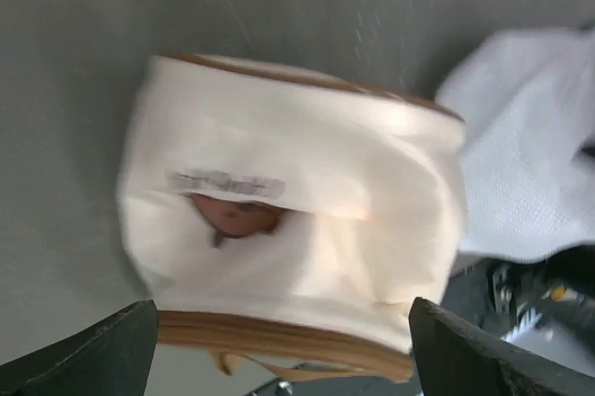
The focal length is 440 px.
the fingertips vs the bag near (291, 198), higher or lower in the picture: Lower.
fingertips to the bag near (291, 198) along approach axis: 7.1 cm.
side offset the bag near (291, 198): 0.4 cm to the right.
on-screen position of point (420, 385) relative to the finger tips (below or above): Below.
